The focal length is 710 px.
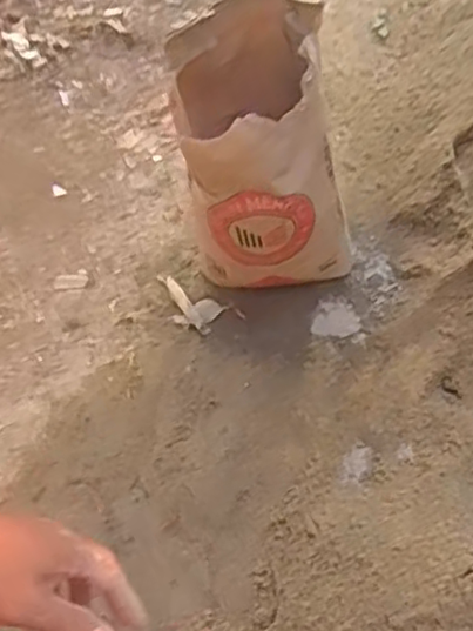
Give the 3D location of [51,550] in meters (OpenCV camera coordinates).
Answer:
(-0.116, 0.146, 0.427)

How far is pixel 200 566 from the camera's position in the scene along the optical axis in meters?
1.374

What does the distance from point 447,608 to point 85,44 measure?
196.0 centimetres

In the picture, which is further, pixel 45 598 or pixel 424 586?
pixel 424 586

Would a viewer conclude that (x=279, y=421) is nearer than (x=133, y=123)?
Yes

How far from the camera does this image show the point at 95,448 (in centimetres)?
155.2

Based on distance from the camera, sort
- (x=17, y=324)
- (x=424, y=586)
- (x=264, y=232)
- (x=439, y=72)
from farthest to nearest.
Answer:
(x=439, y=72)
(x=17, y=324)
(x=264, y=232)
(x=424, y=586)

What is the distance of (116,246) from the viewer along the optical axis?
1900 millimetres

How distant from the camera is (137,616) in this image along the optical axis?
0.475m

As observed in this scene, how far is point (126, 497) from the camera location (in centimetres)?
146.2

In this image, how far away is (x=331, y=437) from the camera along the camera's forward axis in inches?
60.74

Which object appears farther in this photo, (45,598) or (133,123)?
(133,123)

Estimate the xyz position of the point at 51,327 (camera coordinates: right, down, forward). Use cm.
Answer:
(-44.5, 3.7, 175.8)

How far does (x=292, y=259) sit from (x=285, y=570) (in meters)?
0.684

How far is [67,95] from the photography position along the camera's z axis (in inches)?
87.55

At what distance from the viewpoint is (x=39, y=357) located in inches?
67.34

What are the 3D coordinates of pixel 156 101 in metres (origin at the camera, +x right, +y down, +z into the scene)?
(-0.224, -0.579, 2.206)

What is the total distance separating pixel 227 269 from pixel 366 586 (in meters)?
0.830

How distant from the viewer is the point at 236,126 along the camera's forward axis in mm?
1333

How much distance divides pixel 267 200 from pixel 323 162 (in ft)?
0.469

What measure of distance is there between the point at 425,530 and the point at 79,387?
843 millimetres

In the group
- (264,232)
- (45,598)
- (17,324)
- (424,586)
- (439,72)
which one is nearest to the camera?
(45,598)

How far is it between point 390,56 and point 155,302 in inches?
42.45
